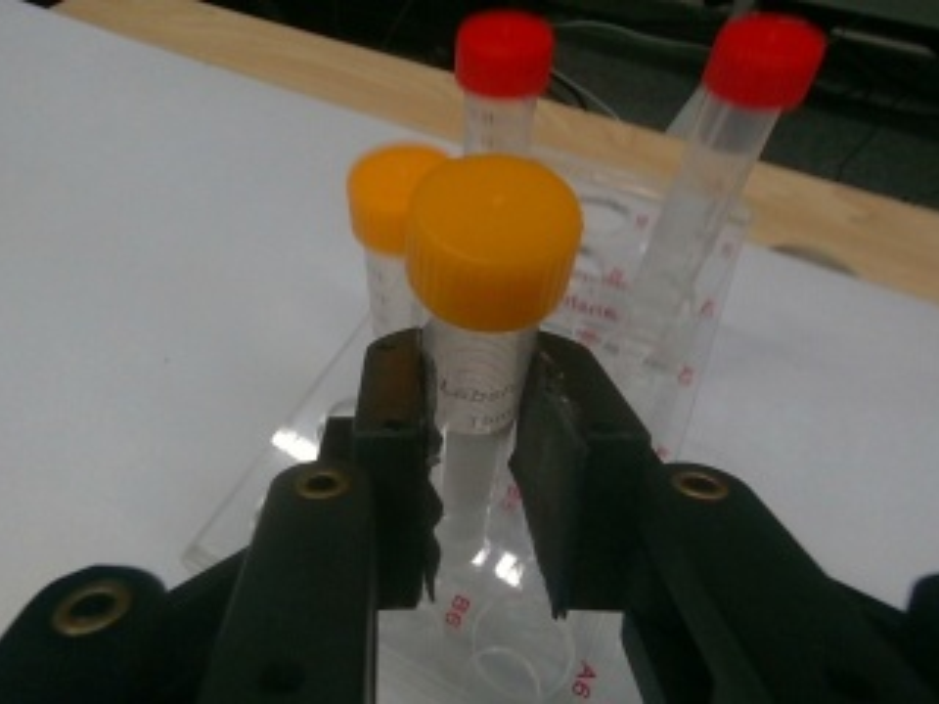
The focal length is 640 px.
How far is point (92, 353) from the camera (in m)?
0.245
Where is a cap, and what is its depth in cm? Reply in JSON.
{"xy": [503, 48], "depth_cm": 13.3}
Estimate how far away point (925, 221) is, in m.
0.318
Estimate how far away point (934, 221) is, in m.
0.317
